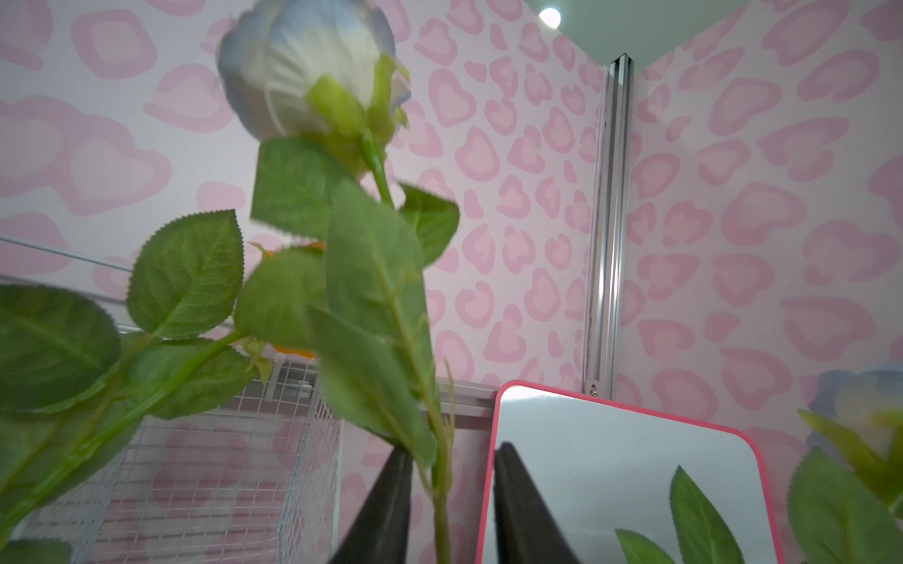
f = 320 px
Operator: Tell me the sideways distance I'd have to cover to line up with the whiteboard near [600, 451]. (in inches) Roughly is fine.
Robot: right: 6 in
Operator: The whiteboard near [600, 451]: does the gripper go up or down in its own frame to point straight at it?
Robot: down
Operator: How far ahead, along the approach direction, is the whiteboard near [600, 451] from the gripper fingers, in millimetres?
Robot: 161 mm
